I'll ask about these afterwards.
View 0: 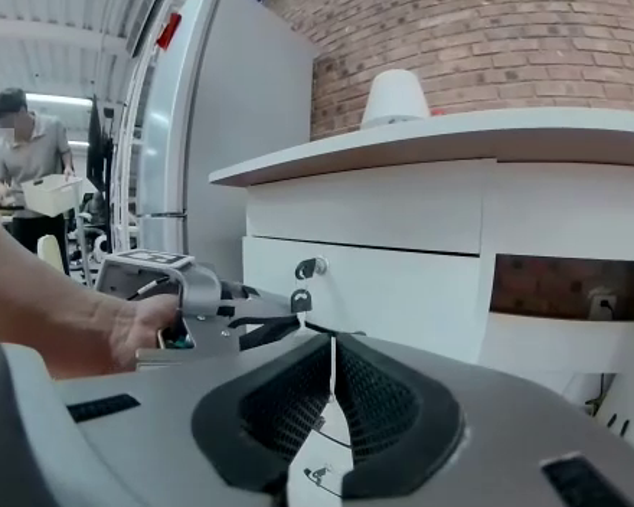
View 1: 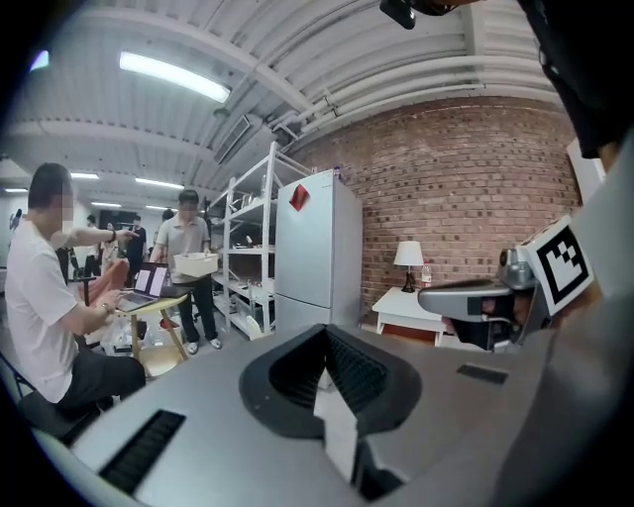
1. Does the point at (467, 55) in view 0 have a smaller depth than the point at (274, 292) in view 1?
yes
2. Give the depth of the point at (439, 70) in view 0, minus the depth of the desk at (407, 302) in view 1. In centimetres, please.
-22.4
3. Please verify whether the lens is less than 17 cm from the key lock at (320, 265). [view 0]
no
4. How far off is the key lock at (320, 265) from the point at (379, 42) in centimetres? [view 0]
95.8
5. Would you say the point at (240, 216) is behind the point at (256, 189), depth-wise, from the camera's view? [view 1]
no
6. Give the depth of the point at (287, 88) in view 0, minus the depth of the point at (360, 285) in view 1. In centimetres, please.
-65.2
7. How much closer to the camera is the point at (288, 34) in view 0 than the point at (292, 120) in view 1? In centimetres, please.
75.2
